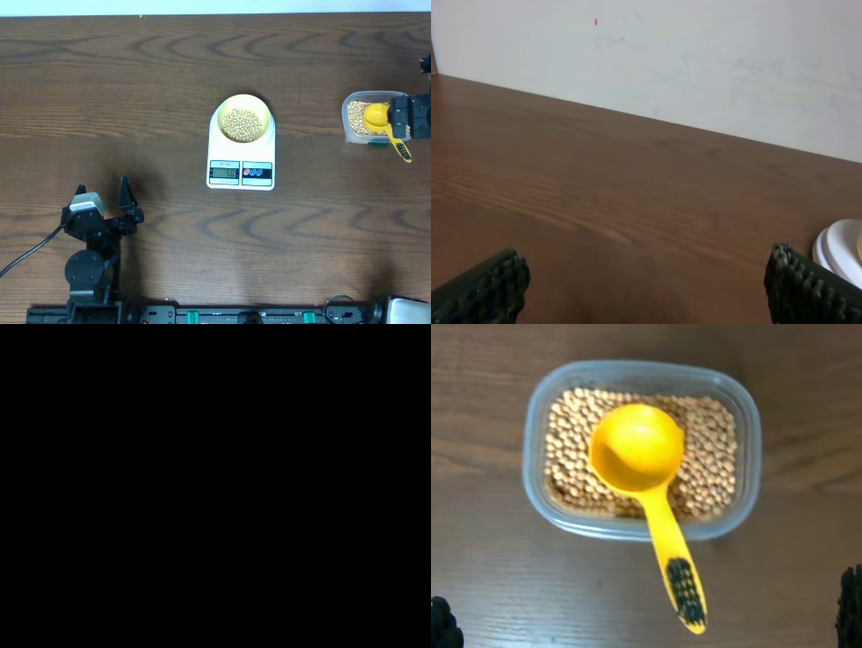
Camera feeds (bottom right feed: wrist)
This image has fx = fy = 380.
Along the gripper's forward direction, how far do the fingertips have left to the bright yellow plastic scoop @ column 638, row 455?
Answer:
about 0.185 meters
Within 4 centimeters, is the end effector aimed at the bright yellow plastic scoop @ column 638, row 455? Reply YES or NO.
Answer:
YES
